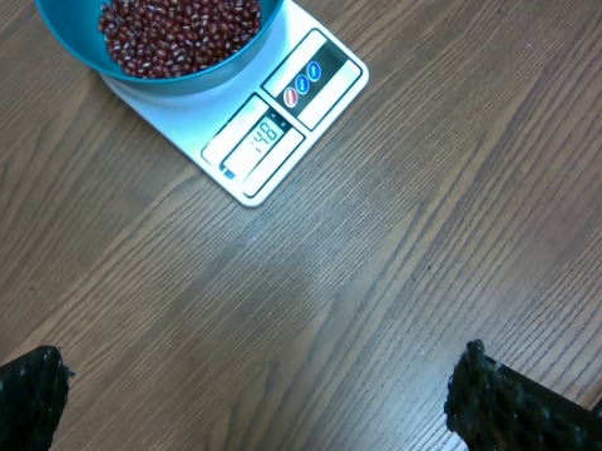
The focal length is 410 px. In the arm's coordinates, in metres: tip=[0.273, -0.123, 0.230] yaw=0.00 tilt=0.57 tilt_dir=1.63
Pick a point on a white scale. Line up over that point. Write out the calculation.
White scale: at (245, 125)
Going straight down, the gripper lands at: (275, 302)
Offset right in the image ≈ -0.025 m
Offset up in the image ≈ 0.140 m
Image right, in the arm's axes = (cos(yaw), sin(yaw)) = (cos(0.00), sin(0.00)) = (1.000, 0.000)
Image up, in the arm's axes = (-sin(yaw), cos(yaw)) = (0.000, 1.000)
Move = offset right × image right + offset up × image up = -0.025 × (1.000, 0.000) + 0.140 × (0.000, 1.000) = (-0.025, 0.140) m
New position = tip + move = (0.273, -0.123) + (-0.025, 0.140) = (0.248, 0.017) m
Distance to move = √((-0.025)² + 0.140²) = 0.142 m
Lined up already (within 0.02 m)? 0.142 ≥ 0.02, so no
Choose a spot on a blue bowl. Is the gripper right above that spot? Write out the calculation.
Blue bowl: at (72, 24)
Going straight down, the gripper lands at: (275, 302)
Offset right in the image ≈ -0.138 m
Offset up in the image ≈ 0.190 m
Image right, in the arm's axes = (cos(yaw), sin(yaw)) = (cos(0.00), sin(0.00)) = (1.000, 0.000)
Image up, in the arm's axes = (-sin(yaw), cos(yaw)) = (0.000, 1.000)
Move = offset right × image right + offset up × image up = -0.138 × (1.000, 0.000) + 0.190 × (0.000, 1.000) = (-0.138, 0.190) m
New position = tip + move = (0.273, -0.123) + (-0.138, 0.190) = (0.135, 0.067) m
Distance to move = √((-0.138)² + 0.190²) = 0.235 m
Lined up (within 0.02 m)? 0.235 ≥ 0.02, so no
